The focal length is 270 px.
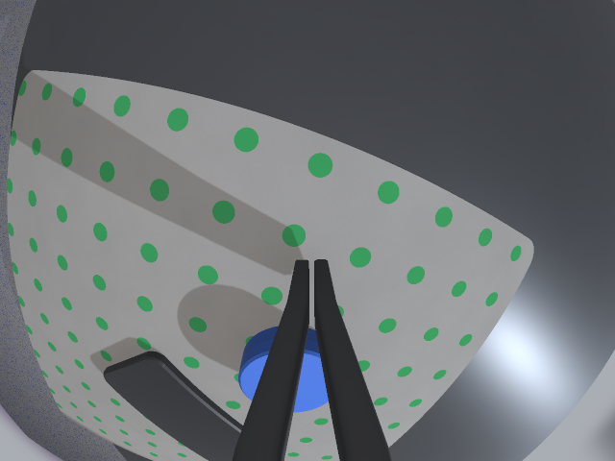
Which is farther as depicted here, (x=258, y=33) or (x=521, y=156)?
(x=521, y=156)

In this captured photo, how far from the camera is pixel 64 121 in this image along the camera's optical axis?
9.2cm

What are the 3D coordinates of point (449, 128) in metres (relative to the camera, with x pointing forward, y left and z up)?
(0.106, -0.066, 0.048)

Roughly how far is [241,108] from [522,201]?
0.513ft

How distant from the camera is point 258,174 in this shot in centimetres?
10.9

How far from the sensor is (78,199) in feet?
0.345

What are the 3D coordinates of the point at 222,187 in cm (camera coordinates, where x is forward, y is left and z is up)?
(10.9, 3.6, 1.8)

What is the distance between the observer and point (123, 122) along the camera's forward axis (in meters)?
0.097

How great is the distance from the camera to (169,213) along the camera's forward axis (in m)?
0.111

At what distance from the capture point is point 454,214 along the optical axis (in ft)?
0.390

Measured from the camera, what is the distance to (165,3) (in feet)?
0.264

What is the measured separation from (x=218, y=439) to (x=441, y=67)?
27.9cm

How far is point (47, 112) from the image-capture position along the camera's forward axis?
88 mm

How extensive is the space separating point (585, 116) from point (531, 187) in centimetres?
8.9

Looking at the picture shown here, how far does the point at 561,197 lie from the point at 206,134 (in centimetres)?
21.4
